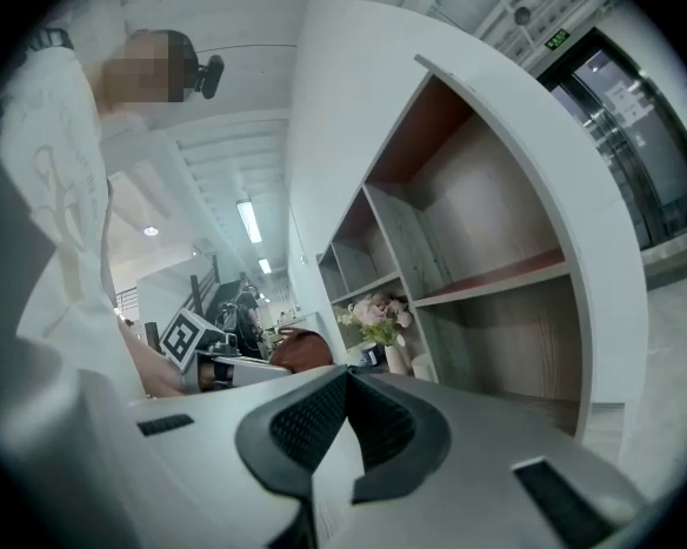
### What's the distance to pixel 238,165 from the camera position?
Approx. 1757 millimetres

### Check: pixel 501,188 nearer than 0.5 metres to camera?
Yep

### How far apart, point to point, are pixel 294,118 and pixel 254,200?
Approx. 1591 millimetres

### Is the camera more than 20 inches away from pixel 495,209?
Nope

